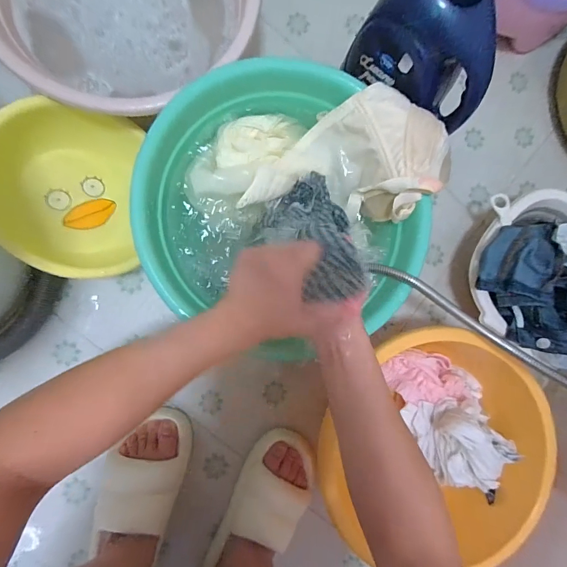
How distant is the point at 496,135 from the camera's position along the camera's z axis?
25.54 inches

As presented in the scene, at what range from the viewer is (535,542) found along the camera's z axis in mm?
522

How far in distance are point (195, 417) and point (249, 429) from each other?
0.300 ft

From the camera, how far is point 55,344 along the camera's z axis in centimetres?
53.4

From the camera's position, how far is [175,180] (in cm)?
47.9

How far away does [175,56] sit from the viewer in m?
0.499

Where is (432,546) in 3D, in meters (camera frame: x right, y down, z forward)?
(0.122, 0.215, 0.281)

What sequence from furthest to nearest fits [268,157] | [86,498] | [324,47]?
[324,47]
[86,498]
[268,157]

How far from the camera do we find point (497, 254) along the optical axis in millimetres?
525

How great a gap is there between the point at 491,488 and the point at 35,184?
0.792 m

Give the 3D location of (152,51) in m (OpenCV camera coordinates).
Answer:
(-0.187, -0.331, 0.491)

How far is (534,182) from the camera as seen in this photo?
26.13 inches

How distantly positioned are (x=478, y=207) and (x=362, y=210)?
27.6 cm

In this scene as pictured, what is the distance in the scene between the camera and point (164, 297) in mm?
419

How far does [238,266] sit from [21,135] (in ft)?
1.111

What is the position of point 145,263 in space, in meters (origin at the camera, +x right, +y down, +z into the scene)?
(-0.167, -0.024, 0.416)

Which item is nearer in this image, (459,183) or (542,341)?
(542,341)

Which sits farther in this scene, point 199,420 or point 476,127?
point 476,127

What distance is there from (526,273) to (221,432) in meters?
0.530

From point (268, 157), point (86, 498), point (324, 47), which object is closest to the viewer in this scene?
point (268, 157)

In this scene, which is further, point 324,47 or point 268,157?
point 324,47

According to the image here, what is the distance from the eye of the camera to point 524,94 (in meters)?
0.668

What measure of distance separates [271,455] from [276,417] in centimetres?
6.0
